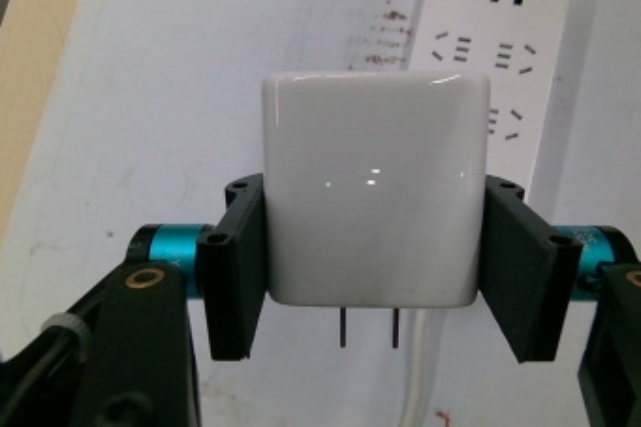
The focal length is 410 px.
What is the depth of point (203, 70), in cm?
31.5
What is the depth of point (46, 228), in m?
0.317
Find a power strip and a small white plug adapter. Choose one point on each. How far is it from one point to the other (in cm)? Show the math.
Power strip: pixel (491, 19), depth ≈ 25.8 cm
Small white plug adapter: pixel (375, 136), depth ≈ 8.8 cm
Offset across the image ≈ 13.7 cm
Depth offset = 25.8 − 8.8 = 17.0 cm
Total distance = √(offset across the image² + depth offset²) = √(13.7² + 17.0²) = 21.8 cm
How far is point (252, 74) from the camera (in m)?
0.309
